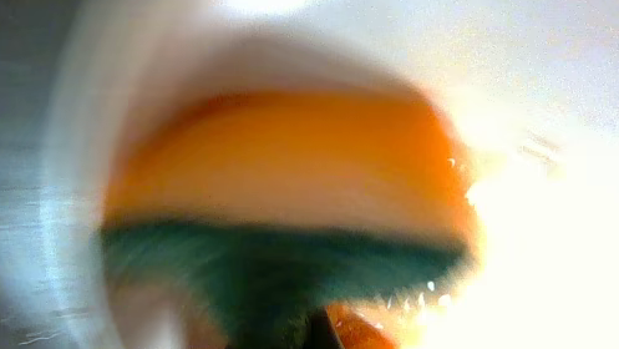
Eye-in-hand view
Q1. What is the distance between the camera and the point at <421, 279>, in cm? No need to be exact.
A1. The point at <421, 279> lies at roughly 9 centimetres from the camera.

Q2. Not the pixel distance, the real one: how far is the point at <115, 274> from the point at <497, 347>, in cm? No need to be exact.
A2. Measured in 3D, the distance from the point at <115, 274> to the point at <497, 347> is 11 centimetres.

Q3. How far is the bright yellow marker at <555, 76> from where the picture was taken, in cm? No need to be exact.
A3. I can't see the bright yellow marker here.

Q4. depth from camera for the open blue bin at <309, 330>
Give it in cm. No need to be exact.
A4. I can't find the open blue bin in this picture.

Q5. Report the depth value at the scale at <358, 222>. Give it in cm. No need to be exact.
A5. I can't see the scale here.

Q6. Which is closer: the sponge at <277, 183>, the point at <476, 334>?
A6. Out of the sponge at <277, 183> and the point at <476, 334>, closest to the camera is the sponge at <277, 183>.

